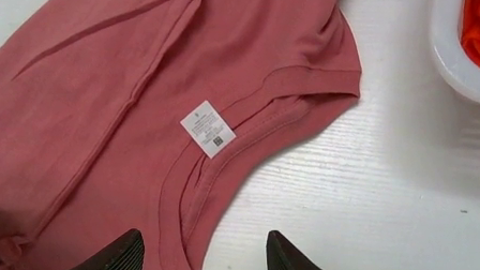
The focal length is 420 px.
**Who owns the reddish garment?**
The photo can't show that.

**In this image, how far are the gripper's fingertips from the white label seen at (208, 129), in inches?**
6.9

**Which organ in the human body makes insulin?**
The pancreas makes insulin.

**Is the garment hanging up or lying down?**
The garment is lying down on a white surface.

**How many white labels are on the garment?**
There is one white label on the garment.

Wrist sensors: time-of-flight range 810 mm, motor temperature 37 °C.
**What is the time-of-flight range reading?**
The time-of-flight range reading is 810 mm.

